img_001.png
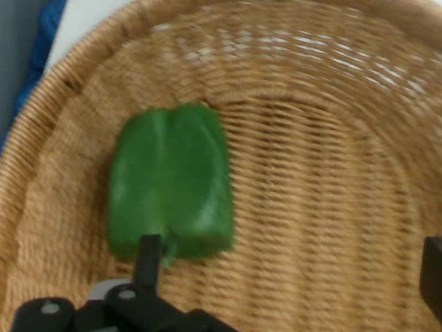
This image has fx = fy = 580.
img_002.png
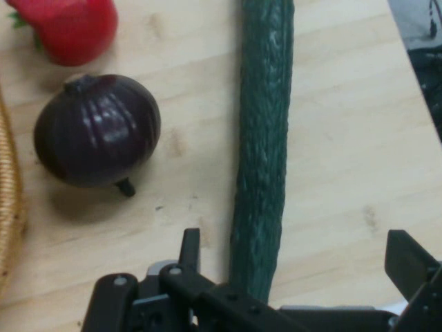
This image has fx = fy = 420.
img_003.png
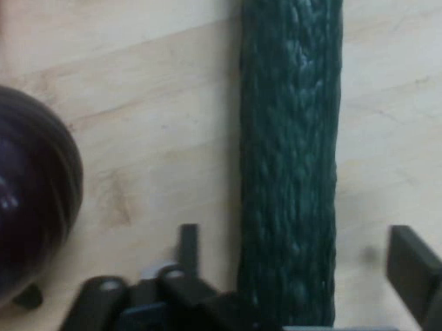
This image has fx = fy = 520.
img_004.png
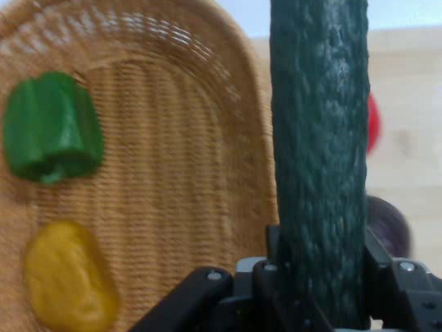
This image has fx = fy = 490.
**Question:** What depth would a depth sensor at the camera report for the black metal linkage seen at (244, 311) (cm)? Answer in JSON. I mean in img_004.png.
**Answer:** {"answer_cm": 13.2}

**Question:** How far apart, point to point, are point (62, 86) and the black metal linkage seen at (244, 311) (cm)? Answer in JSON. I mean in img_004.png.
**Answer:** {"answer_cm": 31.0}

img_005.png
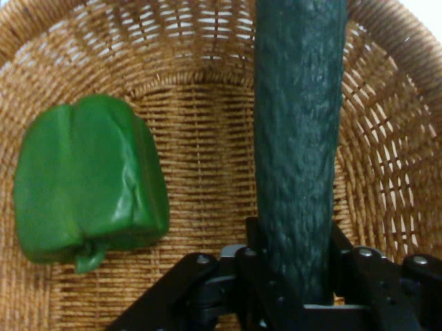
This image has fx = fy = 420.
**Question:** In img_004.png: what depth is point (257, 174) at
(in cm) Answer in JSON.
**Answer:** {"answer_cm": 39.6}

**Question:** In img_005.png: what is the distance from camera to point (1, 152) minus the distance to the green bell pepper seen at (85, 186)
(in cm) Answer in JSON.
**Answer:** {"answer_cm": 4.7}

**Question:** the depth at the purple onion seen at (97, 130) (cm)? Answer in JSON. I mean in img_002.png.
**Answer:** {"answer_cm": 24.9}

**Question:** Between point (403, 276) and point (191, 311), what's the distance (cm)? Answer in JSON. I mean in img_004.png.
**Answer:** {"answer_cm": 5.5}

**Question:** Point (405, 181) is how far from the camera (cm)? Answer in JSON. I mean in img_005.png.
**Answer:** {"answer_cm": 21.4}

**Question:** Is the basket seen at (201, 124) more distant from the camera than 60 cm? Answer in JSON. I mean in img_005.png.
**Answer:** {"answer": false}

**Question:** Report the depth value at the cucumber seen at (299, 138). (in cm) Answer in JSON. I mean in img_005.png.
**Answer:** {"answer_cm": 14.1}

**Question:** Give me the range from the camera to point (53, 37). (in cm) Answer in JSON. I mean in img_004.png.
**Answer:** {"answer_cm": 43.8}

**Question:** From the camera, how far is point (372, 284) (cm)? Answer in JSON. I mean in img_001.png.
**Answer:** {"answer_cm": 32.3}

